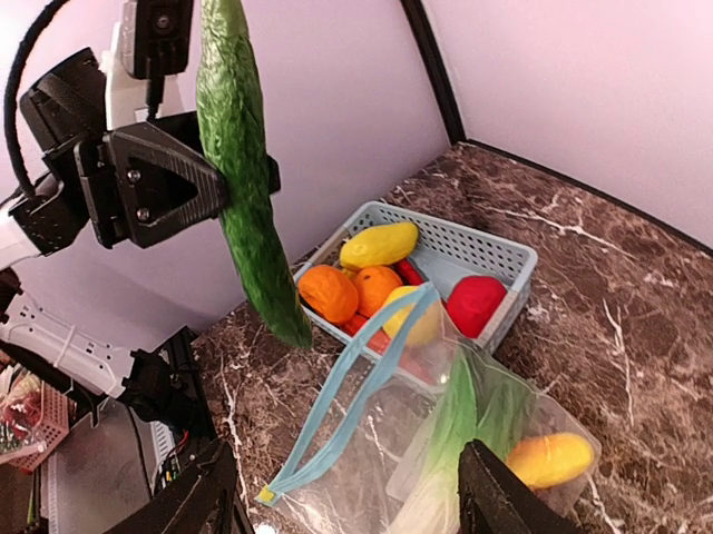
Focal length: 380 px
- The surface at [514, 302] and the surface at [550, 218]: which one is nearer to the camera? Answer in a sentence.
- The nearer one is the surface at [514, 302].
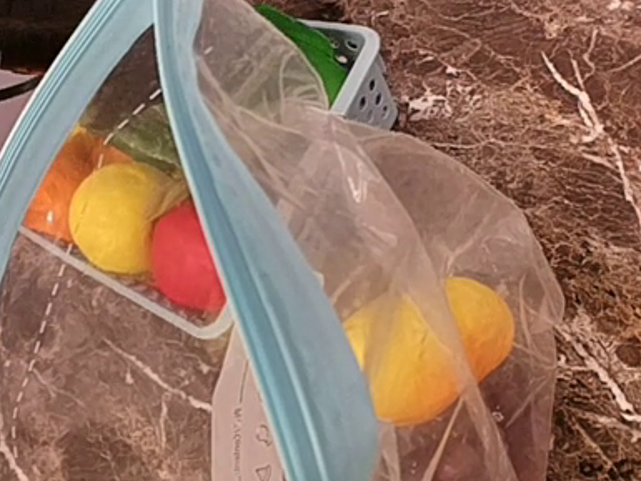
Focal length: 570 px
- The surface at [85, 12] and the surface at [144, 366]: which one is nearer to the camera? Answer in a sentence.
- The nearer one is the surface at [85, 12].
